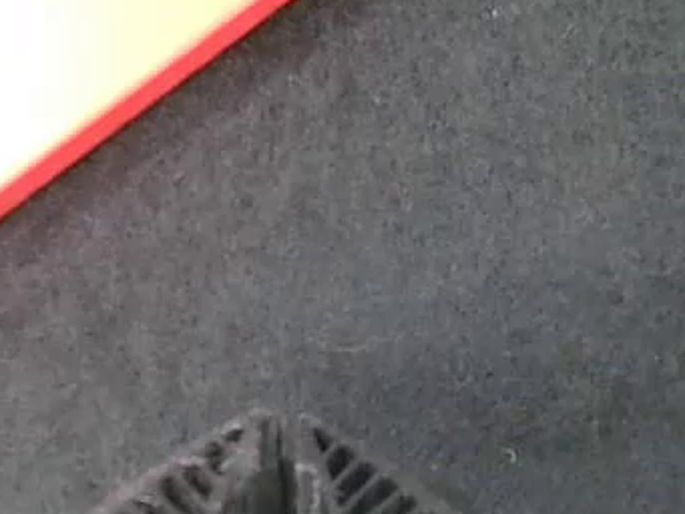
What distance is point (609, 310) from the camera at, in millimetres? A rough figure will do. Digits only.
Answer: 141
What's the camera's distance to point (440, 89), in millimetres? A rough figure will do. Digits only.
Answer: 145
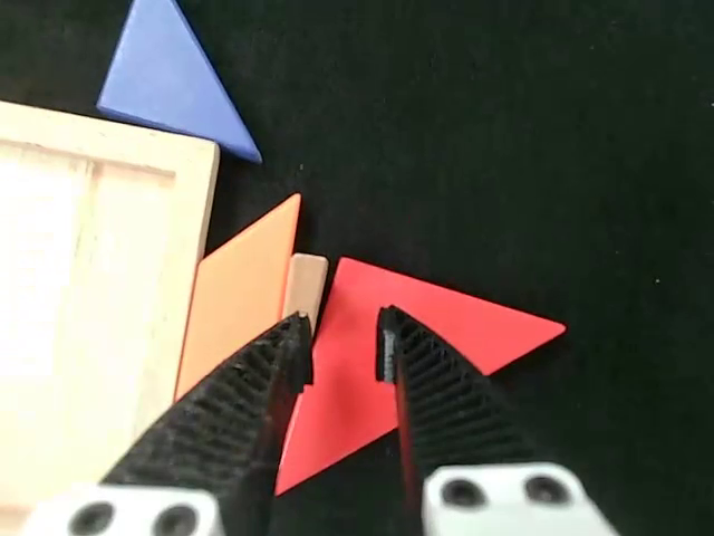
What distance is point (41, 493) from the camera at, in millimetres? A rough figure will do. Digits only.
Answer: 136
What's the camera's distance to point (461, 29), in millimetres? A rough figure will do. Digits only.
Answer: 158
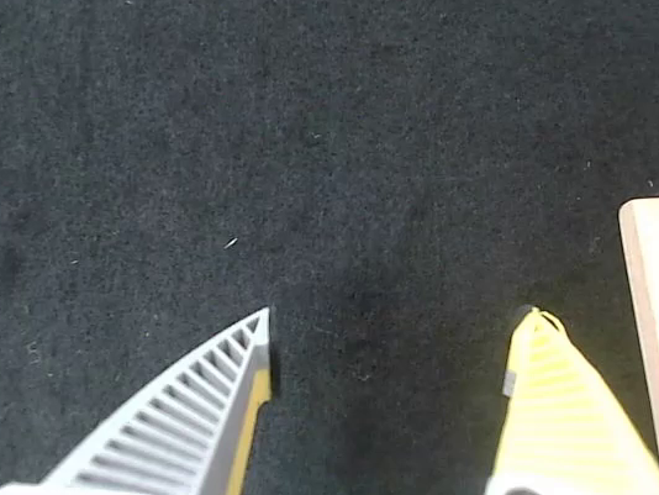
What distance is point (127, 56) from the camera at, in millimetres? A rough figure will do. Digits only.
Answer: 182
What's the camera's distance to point (37, 148), in millimetres? A rough figure will do. Digits only.
Answer: 176
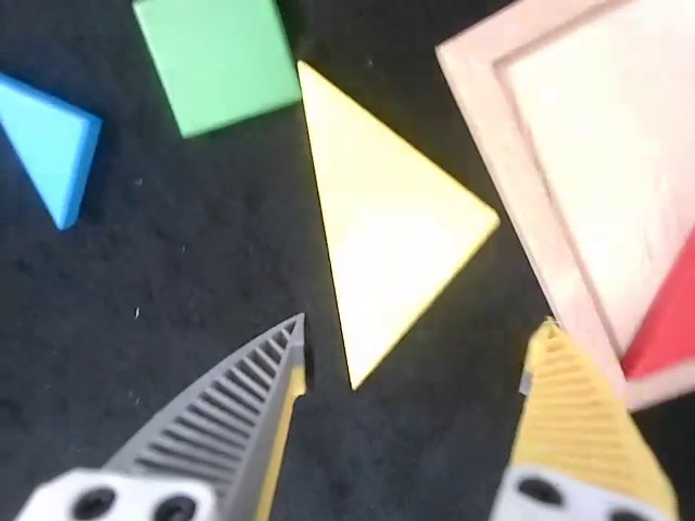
What distance is point (639, 488) from the camera at, in millimetres? A rough figure will do. Digits only.
Answer: 76
What's the camera's distance to point (358, 125), in millimetres? A rough figure will do. Digits only.
Answer: 128
